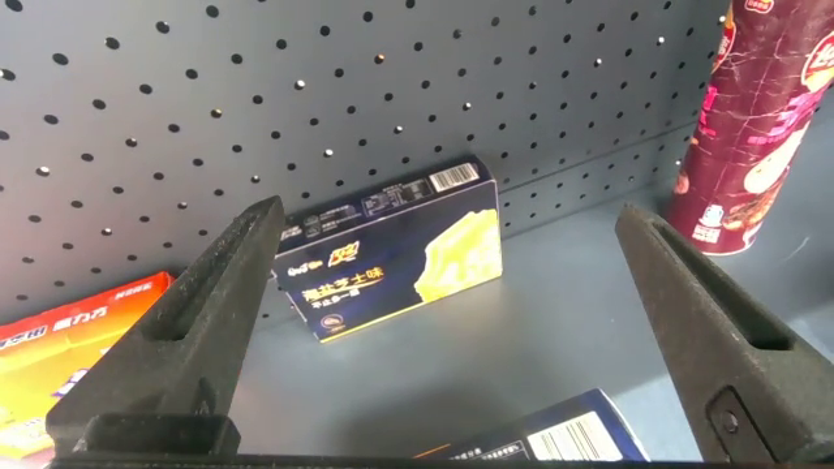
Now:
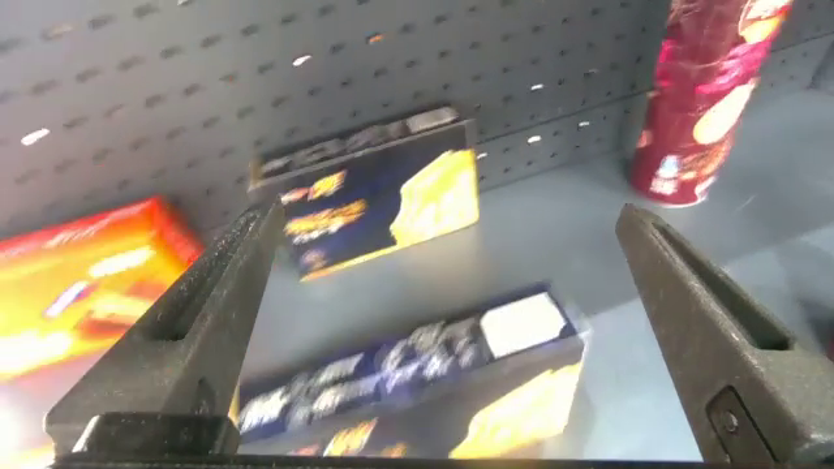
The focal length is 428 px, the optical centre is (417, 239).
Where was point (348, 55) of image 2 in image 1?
[365, 114]
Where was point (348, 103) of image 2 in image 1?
[366, 161]
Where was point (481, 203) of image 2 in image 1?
[505, 253]
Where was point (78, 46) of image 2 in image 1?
[82, 127]
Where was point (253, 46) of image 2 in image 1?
[264, 112]
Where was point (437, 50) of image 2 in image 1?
[459, 103]
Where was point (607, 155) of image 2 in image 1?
[640, 195]
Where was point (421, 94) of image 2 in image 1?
[443, 147]
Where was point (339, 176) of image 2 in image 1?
[358, 243]
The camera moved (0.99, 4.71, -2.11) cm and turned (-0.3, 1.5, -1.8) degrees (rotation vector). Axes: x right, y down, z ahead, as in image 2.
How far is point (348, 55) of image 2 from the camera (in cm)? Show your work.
Match in image 1: (365, 114)
Lens distortion: small
Corrected for the turn = (365, 114) rotated by (0.3, -1.5, 1.8) degrees = (358, 109)
Shift in y = 109 - 55 = 54 px
Pixels from centre = 109 - 239 = -130 px
Depth = (focal length * move down - pixels from centre * move ahead) / shift = (428 * 4.71 - (-130) * (-2.11)) / 54 = (2015.88 - 274.3) / 54 = 1741.58 / 54 = 32.3 cm
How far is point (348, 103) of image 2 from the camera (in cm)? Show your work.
Match in image 1: (366, 161)
Lens distortion: small
Corrected for the turn = (366, 161) rotated by (0.3, -1.5, 1.8) degrees = (357, 157)
Shift in y = 157 - 103 = 54 px
Pixels from centre = 157 - 239 = -82 px
Depth = (focal length * move down - pixels from centre * move ahead) / shift = (428 * 4.71 - (-82) * (-2.11)) / 54 = (2015.88 - 173.02) / 54 = 1842.86 / 54 = 34.1 cm
